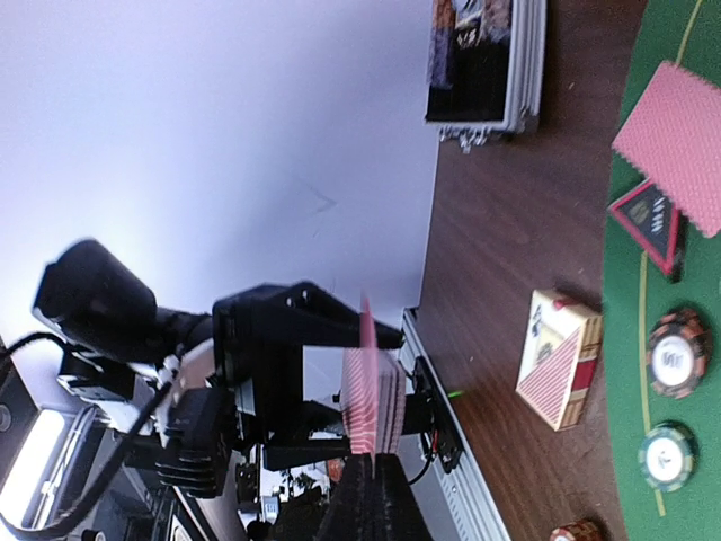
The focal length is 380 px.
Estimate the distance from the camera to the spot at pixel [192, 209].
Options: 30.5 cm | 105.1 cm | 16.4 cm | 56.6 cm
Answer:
56.6 cm
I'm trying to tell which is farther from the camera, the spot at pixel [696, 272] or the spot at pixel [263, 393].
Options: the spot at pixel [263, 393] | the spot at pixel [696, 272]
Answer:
the spot at pixel [263, 393]
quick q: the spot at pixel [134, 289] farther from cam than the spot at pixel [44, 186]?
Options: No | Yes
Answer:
No
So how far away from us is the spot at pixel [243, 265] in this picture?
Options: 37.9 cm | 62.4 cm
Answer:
62.4 cm
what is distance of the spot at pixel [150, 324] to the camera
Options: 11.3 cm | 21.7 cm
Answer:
21.7 cm
